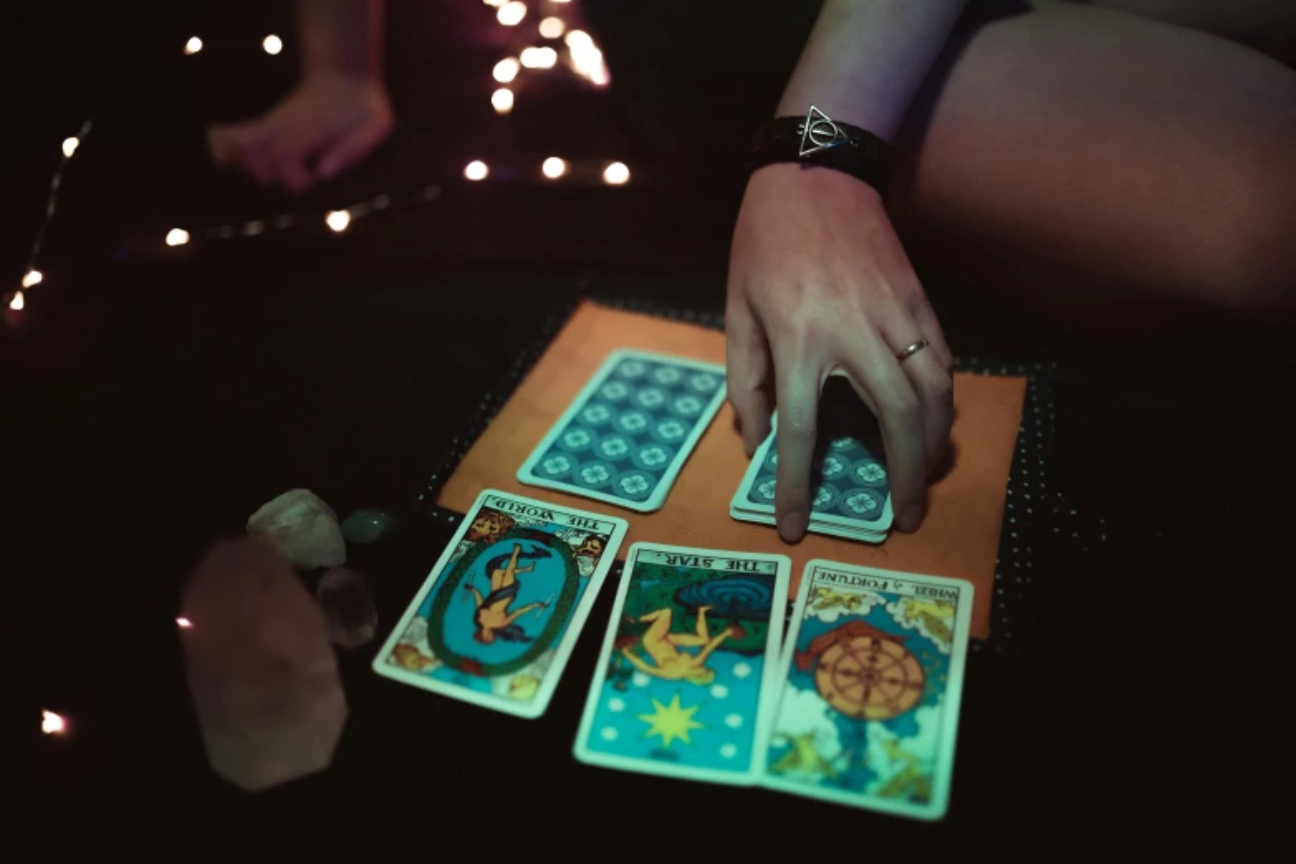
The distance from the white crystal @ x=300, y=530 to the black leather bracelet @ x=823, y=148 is thirty-one centimetres.
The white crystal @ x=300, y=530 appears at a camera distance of sixty centimetres.
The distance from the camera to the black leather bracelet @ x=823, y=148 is sixty-three centimetres.
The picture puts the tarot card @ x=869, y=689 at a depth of fifty-four centimetres.
